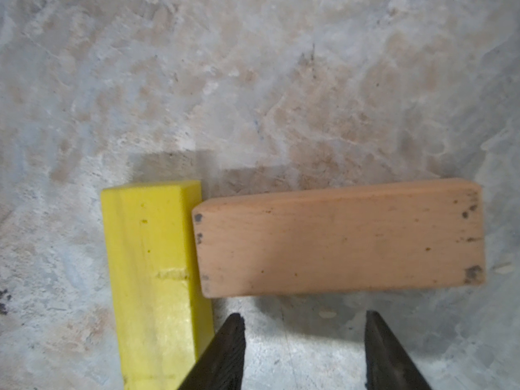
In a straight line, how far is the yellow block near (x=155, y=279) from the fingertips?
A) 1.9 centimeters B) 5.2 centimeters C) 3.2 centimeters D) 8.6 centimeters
B)

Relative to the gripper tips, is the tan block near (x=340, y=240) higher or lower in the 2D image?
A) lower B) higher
B)

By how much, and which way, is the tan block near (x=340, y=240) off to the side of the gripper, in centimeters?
right 1.2 centimeters

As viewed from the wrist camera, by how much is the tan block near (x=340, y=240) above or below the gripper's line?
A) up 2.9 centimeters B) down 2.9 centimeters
A)

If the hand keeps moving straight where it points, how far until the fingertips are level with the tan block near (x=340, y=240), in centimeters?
0.7 centimeters

